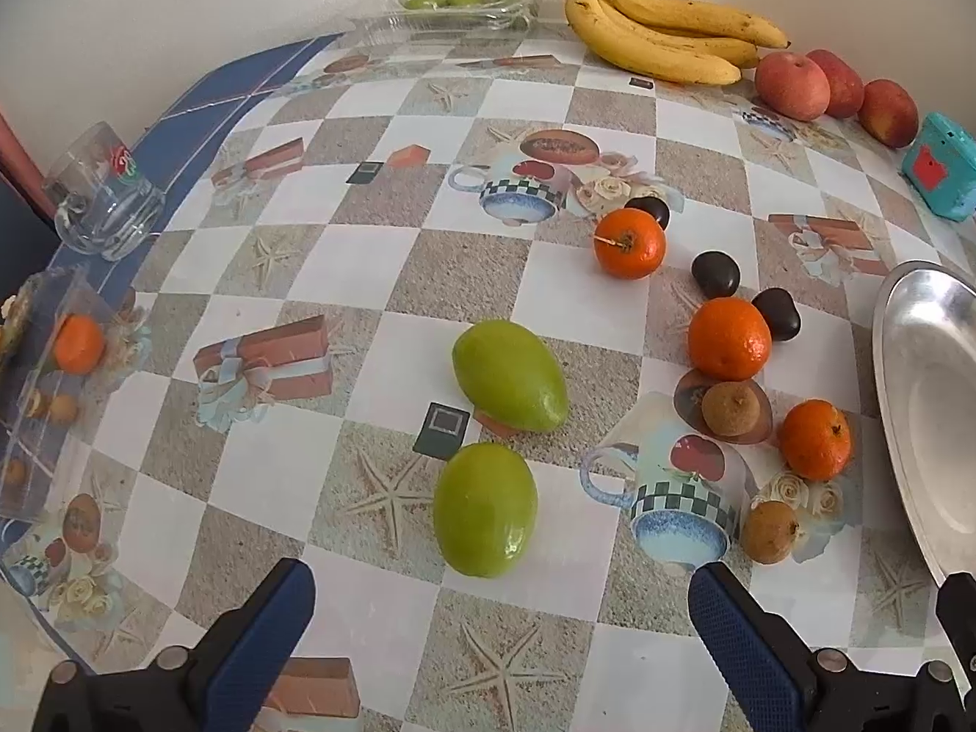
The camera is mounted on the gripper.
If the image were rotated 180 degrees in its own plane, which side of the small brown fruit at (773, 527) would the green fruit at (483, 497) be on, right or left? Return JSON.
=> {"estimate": "right"}
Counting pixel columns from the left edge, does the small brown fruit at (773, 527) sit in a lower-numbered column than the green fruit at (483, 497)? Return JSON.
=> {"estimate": "no"}
